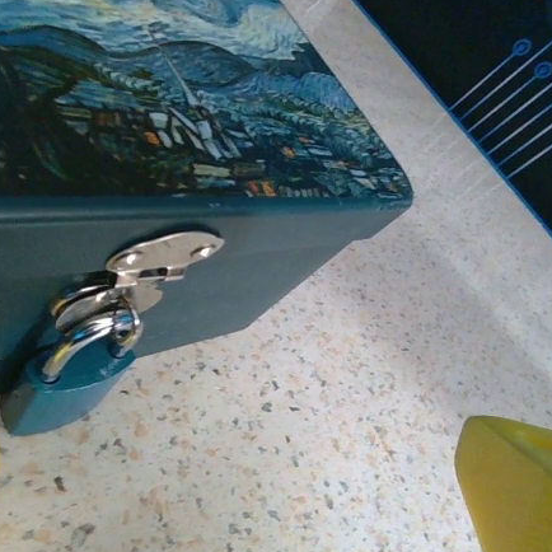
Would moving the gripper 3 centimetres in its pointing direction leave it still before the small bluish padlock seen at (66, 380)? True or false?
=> false
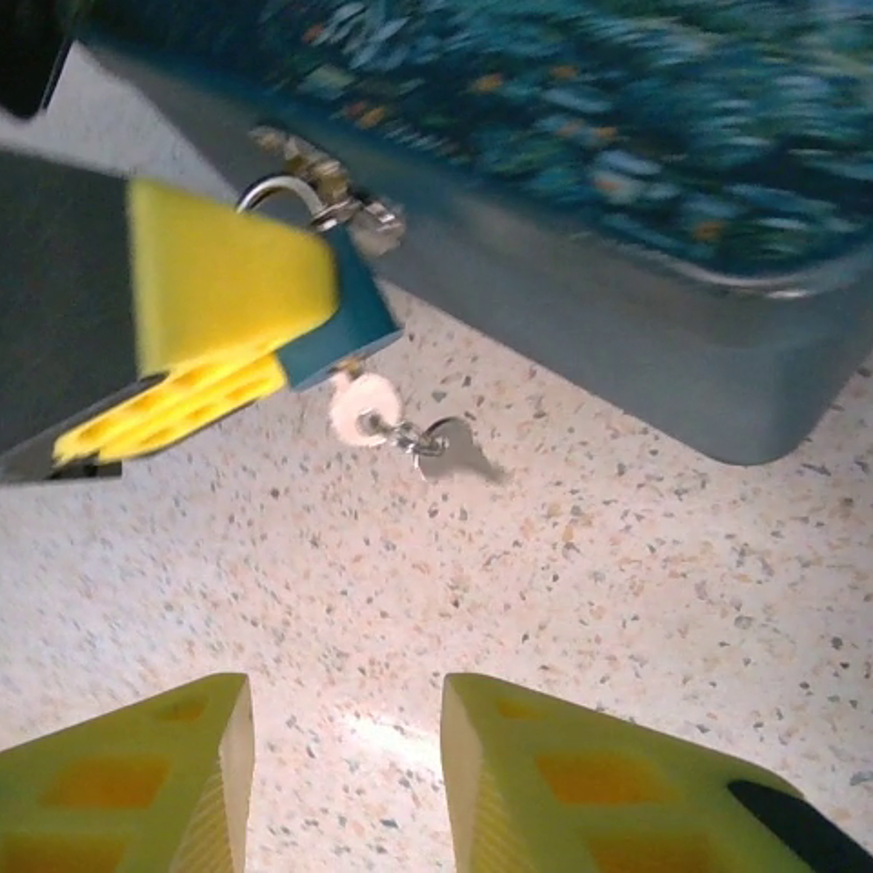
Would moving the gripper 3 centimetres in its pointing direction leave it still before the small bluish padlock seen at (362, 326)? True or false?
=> true
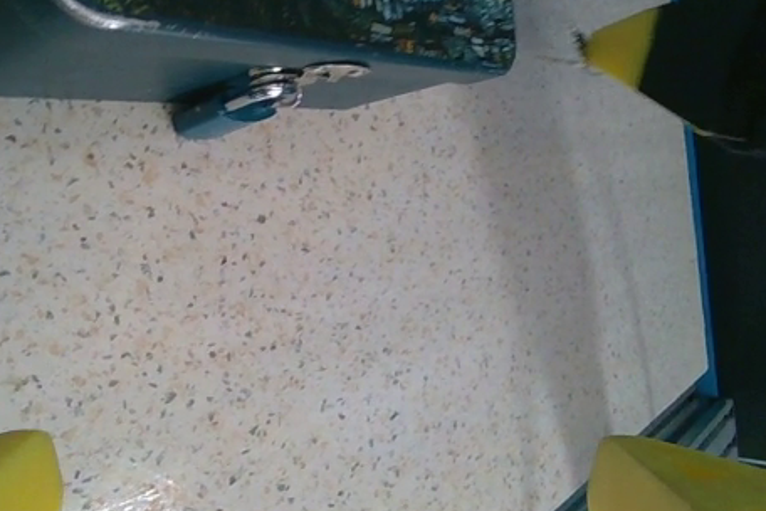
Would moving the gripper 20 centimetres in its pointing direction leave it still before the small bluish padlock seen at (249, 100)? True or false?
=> false
